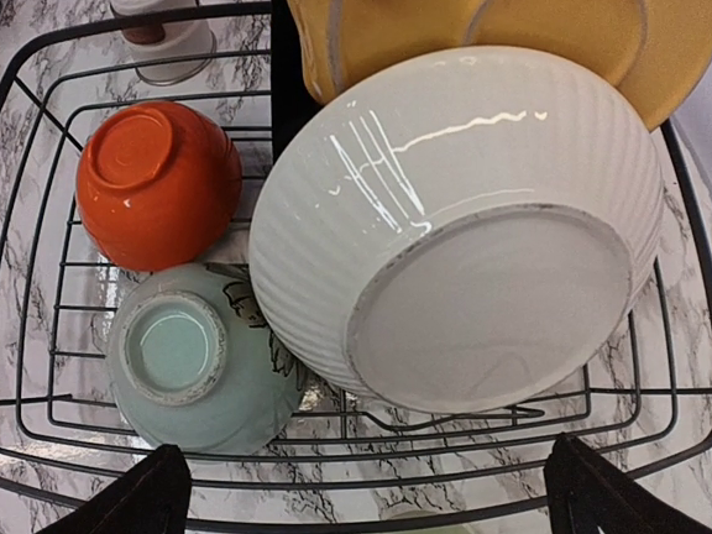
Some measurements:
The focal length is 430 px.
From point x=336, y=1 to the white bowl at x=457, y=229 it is eight centimetres.
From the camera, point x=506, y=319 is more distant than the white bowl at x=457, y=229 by two centimetres.
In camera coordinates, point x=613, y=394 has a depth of twenty-six centimetres.
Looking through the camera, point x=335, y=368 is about seventeen centimetres away.
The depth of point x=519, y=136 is twelve centimetres.
